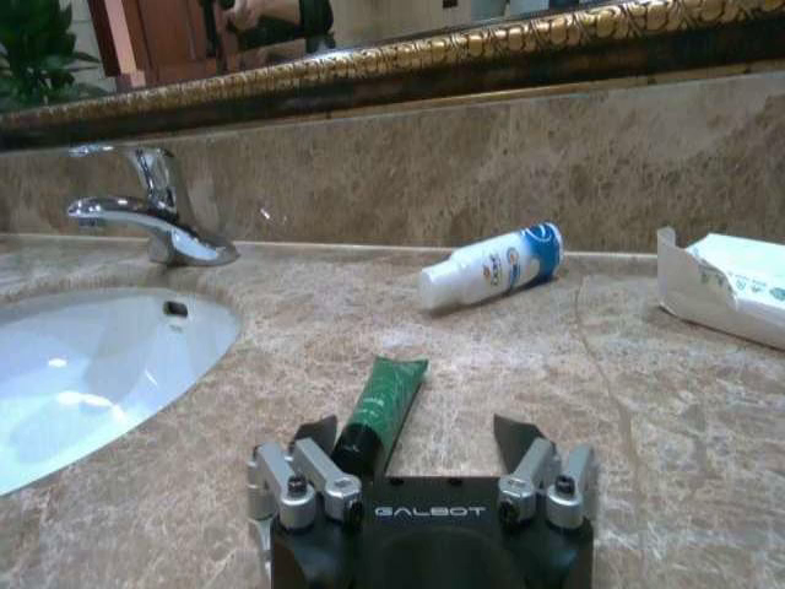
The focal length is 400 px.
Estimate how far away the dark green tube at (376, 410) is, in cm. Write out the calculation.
True size ≈ 2.8 cm
Edges: (357, 403), (404, 422)
Apparent size = √((404 − 357)² + (422 − 403)²) = 51 px
Distance = focal length × true size ÷ apparent size = 400 × 2.8 ÷ 51 = 22.0 cm
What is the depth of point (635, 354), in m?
0.270
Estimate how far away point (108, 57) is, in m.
1.452
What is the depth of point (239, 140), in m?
0.560
